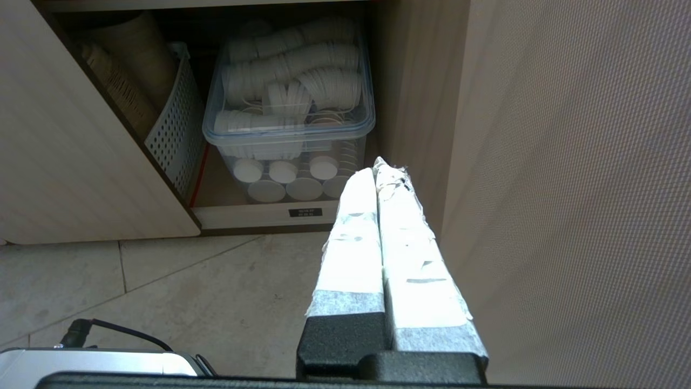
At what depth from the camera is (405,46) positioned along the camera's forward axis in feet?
1.44

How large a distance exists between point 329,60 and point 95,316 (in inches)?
28.63

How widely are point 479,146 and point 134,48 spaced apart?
0.66m

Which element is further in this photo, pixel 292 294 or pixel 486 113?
pixel 292 294

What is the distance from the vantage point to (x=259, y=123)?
2.023 ft

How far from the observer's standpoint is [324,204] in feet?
2.42

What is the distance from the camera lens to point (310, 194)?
758 millimetres

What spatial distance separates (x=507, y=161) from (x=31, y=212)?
835 millimetres

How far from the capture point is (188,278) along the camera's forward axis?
771 mm

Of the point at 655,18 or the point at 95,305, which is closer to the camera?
the point at 655,18

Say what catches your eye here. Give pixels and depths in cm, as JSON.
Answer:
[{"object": "perforated white basket", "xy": [176, 134], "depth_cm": 72.1}]

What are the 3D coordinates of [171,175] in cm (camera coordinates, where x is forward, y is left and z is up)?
(70.4, 35.6, 4.4)

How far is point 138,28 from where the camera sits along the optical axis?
631 millimetres

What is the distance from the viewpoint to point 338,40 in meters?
0.76

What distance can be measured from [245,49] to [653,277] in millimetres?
768

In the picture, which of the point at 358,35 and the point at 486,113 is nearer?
the point at 486,113

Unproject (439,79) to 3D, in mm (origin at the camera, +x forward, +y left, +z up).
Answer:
(339, -91, 116)

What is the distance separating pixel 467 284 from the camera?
34.3cm
